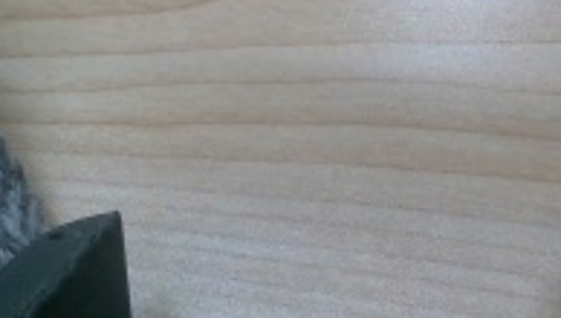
Identify the one closer to the camera: the spot at (397, 47) or the spot at (313, 221).
Options: the spot at (397, 47) | the spot at (313, 221)
Answer: the spot at (313, 221)
distance camera the spot at (15, 221)
Options: 11 cm | 5 cm
Answer: 11 cm
Okay, the spot at (15, 307) versus the spot at (270, 226): which one's closer to the camera?
Options: the spot at (270, 226) | the spot at (15, 307)
Answer: the spot at (15, 307)
Please report the distance between the lens and the spot at (362, 119).
Options: 25 cm | 14 cm
Answer: 14 cm
Check: the spot at (146, 160) nearer than 30 cm to camera?
Options: Yes | No
Answer: Yes
Determine the distance from the spot at (15, 221) to the spot at (313, 221).
Options: 5 cm | 3 cm
Answer: 5 cm
What's the straight distance from the spot at (270, 226) over to the spot at (15, 307)?
Options: 9 cm | 6 cm
Answer: 6 cm
